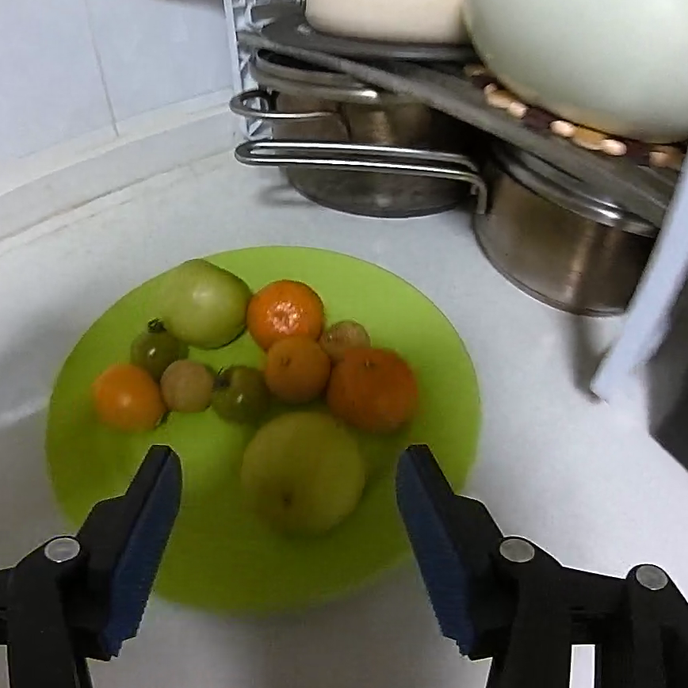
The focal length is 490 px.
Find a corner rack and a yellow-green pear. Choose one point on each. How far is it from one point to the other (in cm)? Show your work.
Corner rack: at (361, 55), depth ≈ 27.7 cm
Yellow-green pear: at (304, 472), depth ≈ 17.5 cm
Offset in the image plane ≈ 22.9 cm
Depth offset = 27.7 - 17.5 = 10.2 cm
Distance = √(offset in the image plane² + depth offset²) = √(22.9² + 10.2²) = 25.1 cm
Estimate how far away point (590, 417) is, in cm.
22.9
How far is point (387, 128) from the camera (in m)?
0.311
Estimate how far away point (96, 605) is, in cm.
6.6
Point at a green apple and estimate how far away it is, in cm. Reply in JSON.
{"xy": [206, 300], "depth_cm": 25.3}
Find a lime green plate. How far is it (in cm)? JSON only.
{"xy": [219, 562], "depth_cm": 18.3}
